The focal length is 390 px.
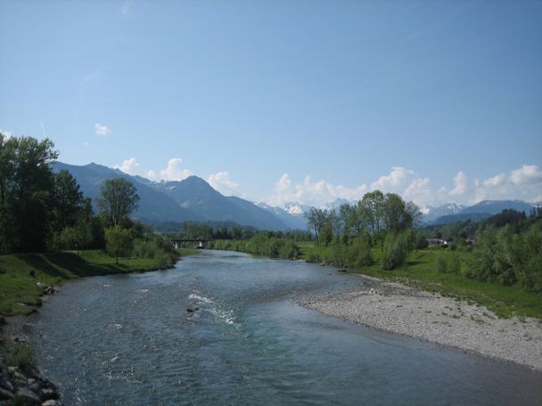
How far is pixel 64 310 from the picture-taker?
1463 inches

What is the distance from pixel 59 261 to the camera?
2657 inches

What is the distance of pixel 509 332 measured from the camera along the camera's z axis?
32.9 metres

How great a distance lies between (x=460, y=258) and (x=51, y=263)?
72.0 m

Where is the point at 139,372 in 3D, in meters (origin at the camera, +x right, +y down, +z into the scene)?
(-7.63, 9.86, 22.48)

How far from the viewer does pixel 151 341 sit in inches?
1131

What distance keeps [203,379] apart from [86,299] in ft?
89.9

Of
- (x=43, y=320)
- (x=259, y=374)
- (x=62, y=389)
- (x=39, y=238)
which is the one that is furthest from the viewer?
(x=39, y=238)

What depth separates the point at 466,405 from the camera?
65.5 ft

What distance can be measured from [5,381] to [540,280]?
54.0 metres

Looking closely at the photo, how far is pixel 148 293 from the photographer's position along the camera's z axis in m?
50.4

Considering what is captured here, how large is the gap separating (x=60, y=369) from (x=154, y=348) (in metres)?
6.24

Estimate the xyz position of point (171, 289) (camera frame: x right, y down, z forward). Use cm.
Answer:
(-1408, 1231, 5488)

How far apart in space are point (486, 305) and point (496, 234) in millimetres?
20465

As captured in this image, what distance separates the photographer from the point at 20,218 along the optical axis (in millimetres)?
64438

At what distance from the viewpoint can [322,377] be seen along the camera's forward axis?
23250 mm

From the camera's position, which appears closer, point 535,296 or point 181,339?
point 181,339

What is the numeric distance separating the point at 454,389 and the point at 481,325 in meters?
16.0

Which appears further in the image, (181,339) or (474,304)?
(474,304)

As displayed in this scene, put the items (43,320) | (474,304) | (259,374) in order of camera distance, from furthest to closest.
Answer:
(474,304) → (43,320) → (259,374)

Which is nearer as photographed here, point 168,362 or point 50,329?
point 168,362

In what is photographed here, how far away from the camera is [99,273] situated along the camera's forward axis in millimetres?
70938

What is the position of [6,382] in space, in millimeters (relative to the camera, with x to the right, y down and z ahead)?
(-11534, 7838, 16906)
